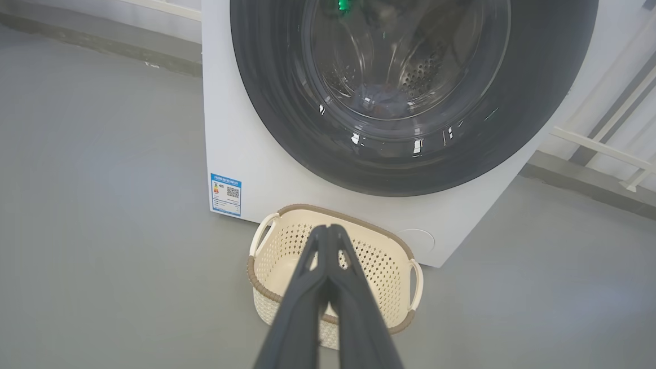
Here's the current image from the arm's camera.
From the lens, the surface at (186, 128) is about 0.866 meters away.
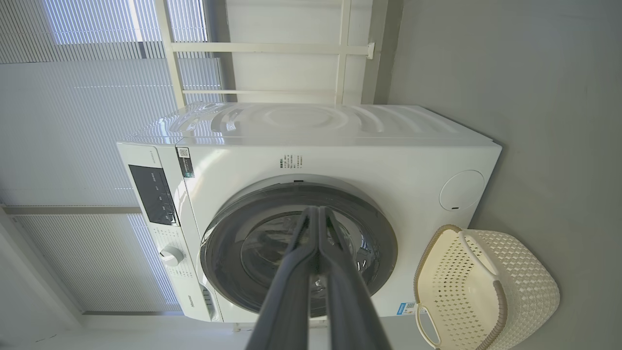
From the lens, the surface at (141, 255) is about 1.719 meters away.
